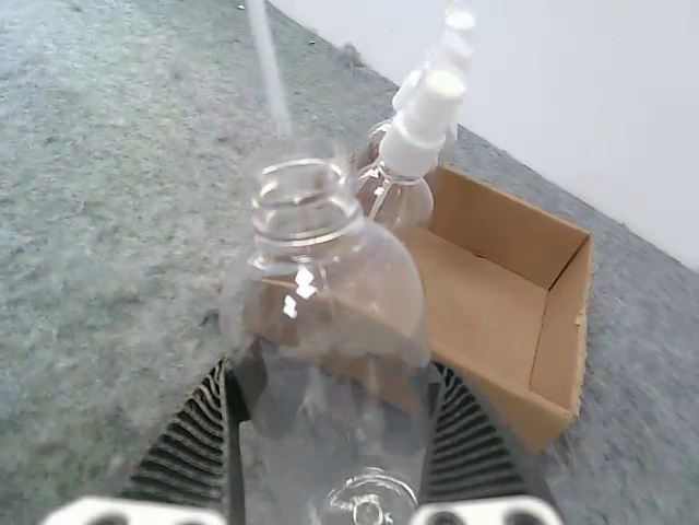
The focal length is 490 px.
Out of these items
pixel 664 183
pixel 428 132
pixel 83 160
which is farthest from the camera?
pixel 664 183

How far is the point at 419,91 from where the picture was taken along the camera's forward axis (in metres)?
0.184

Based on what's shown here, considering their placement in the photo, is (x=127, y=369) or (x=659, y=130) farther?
(x=659, y=130)

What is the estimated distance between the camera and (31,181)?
298mm

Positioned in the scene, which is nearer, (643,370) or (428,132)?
(428,132)

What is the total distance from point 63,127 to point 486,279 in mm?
313

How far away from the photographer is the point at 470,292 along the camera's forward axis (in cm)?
32.6

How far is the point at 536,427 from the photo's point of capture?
0.687 ft

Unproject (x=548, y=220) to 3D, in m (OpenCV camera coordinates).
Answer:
(0.122, -0.028, 0.319)

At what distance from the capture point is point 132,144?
34.9cm

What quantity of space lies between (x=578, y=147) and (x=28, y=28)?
506mm

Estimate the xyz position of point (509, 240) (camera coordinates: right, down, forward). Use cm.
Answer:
(10.3, -1.6, 33.8)

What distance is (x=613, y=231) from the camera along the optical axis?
437 millimetres

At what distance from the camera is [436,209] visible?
0.352 meters

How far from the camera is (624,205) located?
44.6 cm

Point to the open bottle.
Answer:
(329,296)

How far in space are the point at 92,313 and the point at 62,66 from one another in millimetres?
269

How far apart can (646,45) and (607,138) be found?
0.077 meters
